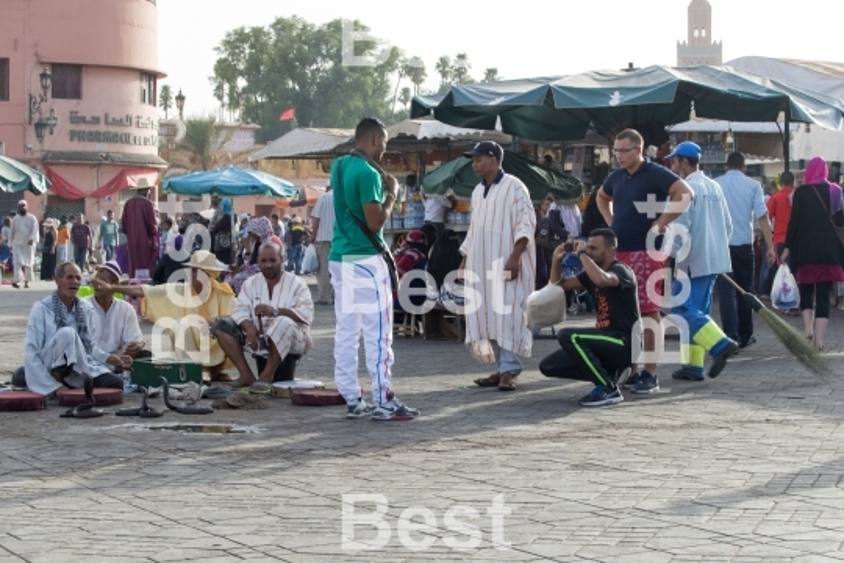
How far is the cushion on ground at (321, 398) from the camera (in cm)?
975.8
